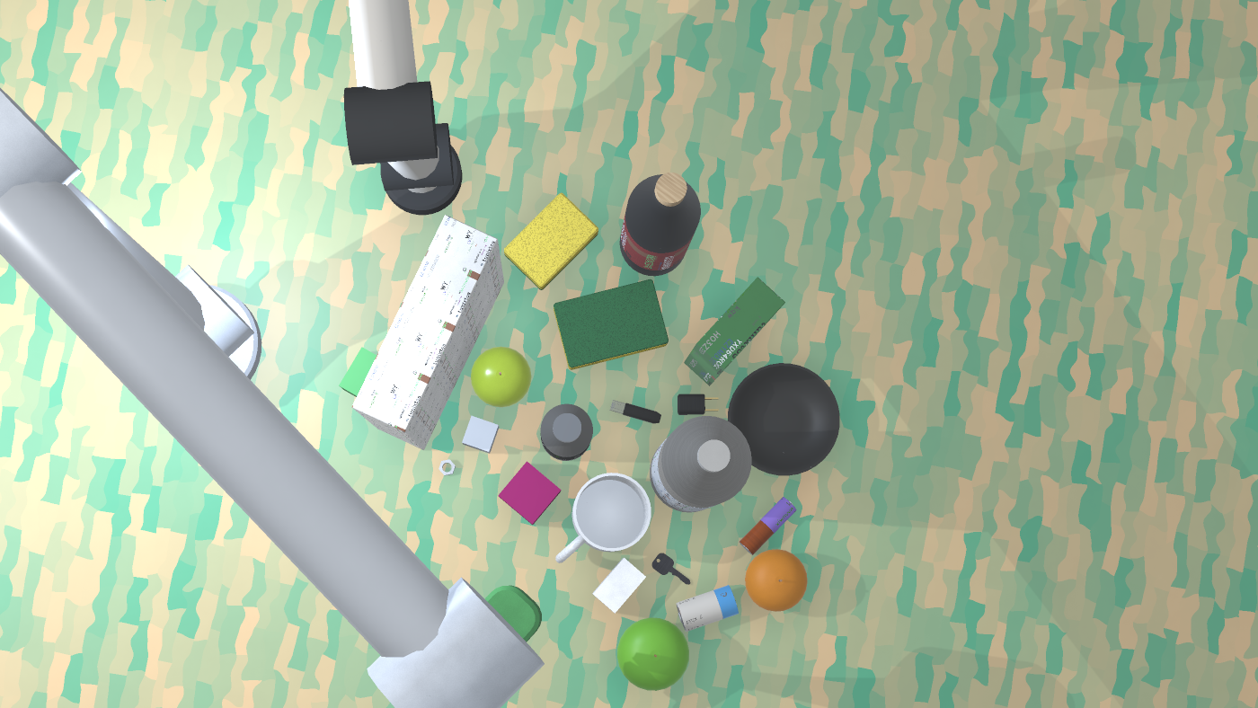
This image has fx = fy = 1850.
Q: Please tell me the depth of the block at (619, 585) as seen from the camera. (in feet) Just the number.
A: 6.5
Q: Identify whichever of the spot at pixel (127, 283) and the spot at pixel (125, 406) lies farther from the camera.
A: spot at pixel (125, 406)
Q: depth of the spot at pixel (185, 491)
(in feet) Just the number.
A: 6.6
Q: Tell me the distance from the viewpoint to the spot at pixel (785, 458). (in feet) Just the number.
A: 6.7
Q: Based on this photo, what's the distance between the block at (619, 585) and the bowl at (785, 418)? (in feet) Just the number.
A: 0.9
